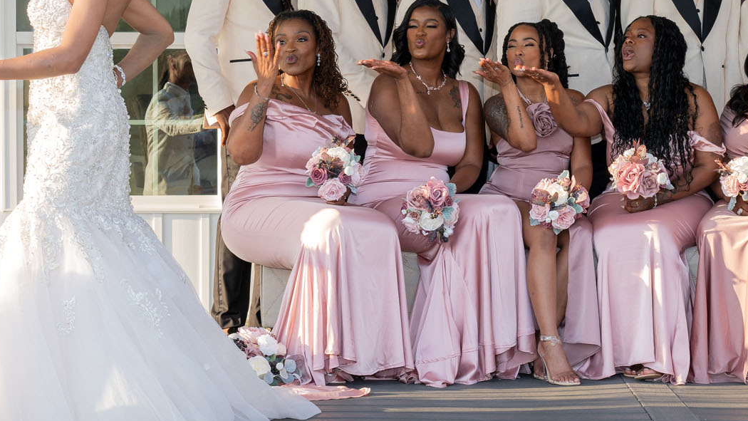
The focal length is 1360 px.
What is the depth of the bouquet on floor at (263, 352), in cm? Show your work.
Edge pixels: (239, 327), (294, 384)
Real size ≈ 27.8 cm
Apparent size = √((294 - 239)² + (384 - 327)²) = 79 px
Depth = focal length · real size / apparent size = 1360 · 27.8 / 79 = 478.6 cm
